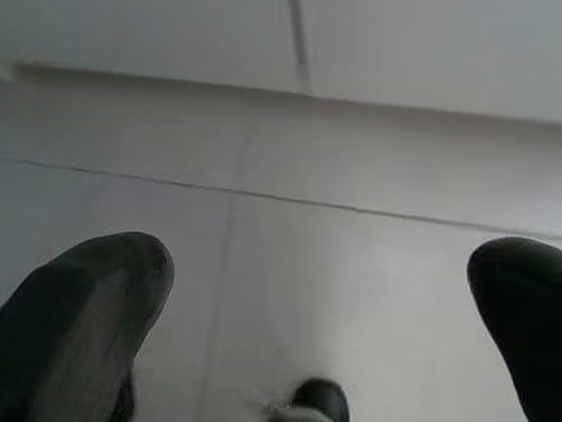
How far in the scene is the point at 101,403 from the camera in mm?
76

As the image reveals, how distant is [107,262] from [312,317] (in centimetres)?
57.0

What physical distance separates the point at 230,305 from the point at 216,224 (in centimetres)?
10.4

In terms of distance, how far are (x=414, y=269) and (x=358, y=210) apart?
0.100 m

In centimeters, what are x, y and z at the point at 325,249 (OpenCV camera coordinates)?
(5.5, 4.8, 64.2)

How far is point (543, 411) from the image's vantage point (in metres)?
0.080

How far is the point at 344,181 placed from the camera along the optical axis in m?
0.651

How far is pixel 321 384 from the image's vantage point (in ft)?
2.016

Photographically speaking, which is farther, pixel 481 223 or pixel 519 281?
pixel 481 223

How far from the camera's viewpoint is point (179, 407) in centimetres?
63.3

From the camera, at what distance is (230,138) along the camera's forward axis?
673mm

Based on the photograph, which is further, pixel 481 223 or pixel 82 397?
pixel 481 223

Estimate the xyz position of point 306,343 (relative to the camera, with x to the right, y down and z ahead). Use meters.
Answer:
(0.031, 0.161, 0.629)

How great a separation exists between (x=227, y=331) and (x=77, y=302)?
588mm

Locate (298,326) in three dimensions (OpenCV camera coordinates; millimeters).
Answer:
(21, 142, 632)

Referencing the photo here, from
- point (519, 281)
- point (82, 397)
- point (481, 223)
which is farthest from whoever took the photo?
point (481, 223)

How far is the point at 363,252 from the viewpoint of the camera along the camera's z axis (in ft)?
2.093

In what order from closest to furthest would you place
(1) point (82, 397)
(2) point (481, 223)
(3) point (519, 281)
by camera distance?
(1) point (82, 397) → (3) point (519, 281) → (2) point (481, 223)

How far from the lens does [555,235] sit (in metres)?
0.624

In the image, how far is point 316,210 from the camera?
0.649 m

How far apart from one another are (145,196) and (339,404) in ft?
1.171

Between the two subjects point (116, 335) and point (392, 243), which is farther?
point (392, 243)

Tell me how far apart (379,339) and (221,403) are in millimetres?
208
